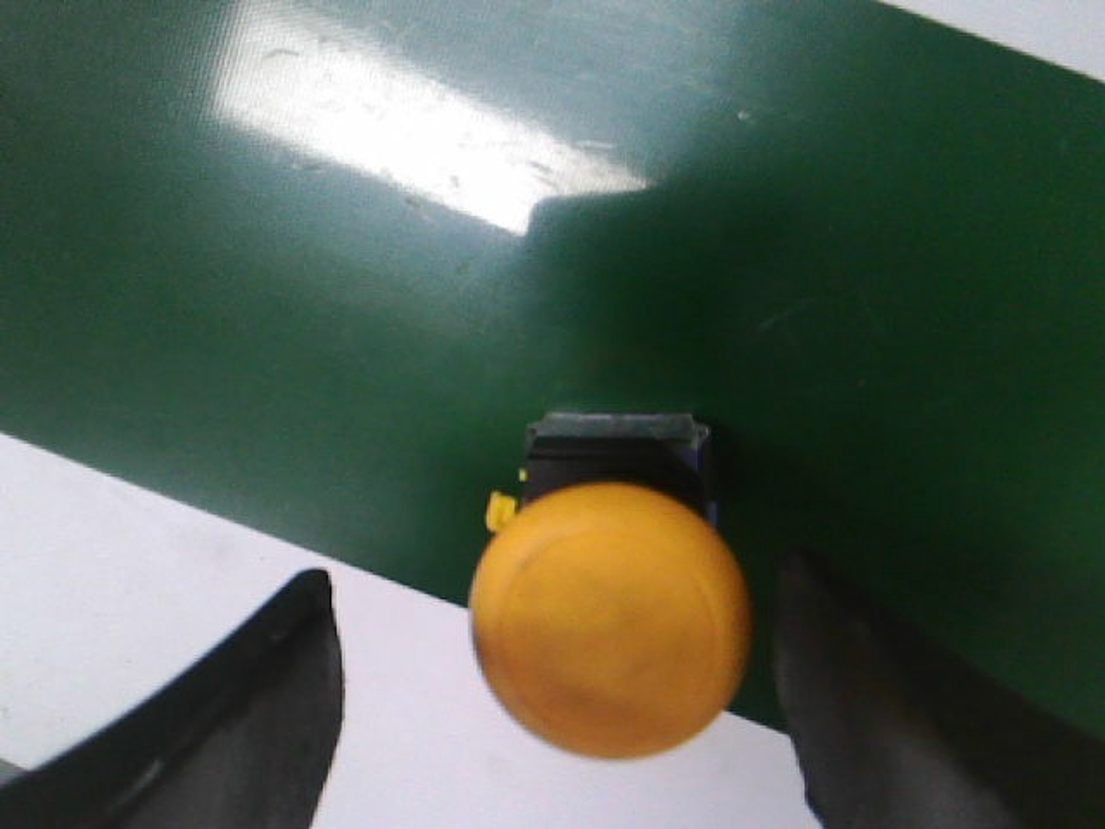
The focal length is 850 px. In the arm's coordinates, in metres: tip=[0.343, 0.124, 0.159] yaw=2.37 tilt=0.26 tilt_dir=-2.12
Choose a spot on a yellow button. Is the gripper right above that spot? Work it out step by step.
Yellow button: pixel (612, 613)
Going straight down, the gripper lands at: (569, 627)
Offset right in the image ≈ 0.005 m
Offset up in the image ≈ 0.008 m
Image right, in the arm's axes = (cos(yaw), sin(yaw)) = (cos(2.37), sin(2.37)) = (-0.717, 0.697)
Image up, in the arm's axes = (-sin(yaw), cos(yaw)) = (-0.697, -0.717)
Move = offset right × image right + offset up × image up = 0.005 × (-0.717, 0.697) + 0.008 × (-0.697, -0.717) = (-0.009, -0.002) m
Goal = tip + move = (0.343, 0.124) + (-0.009, -0.002) = (0.334, 0.122) m
Length of the move = √((-0.009)² + (-0.002)²) = 0.009 m
Lined up (within 0.02 m)? 0.009 < 0.02, so yes
